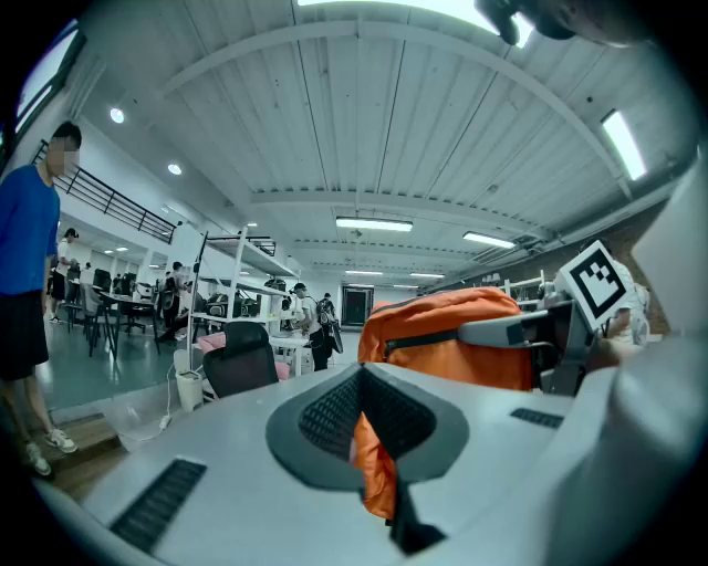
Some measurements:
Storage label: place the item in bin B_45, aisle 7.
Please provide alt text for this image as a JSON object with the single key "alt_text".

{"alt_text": "Fisheye view of a busy indoor workspace with an orange zippered item in the foreground and people in the background"}

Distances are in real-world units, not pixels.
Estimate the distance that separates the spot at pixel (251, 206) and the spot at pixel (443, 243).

13.5 ft

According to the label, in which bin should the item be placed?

The item should be placed in bin B_45.

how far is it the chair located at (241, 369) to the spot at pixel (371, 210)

9.0 ft

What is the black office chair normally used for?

Sitting on

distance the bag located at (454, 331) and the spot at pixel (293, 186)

8.7 ft

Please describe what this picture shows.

The picture shows a wide-angle view of a large indoor workspace with several people, shelves and chairs, with an orange zippered item in front of the camera beside a black-and-white square marker.

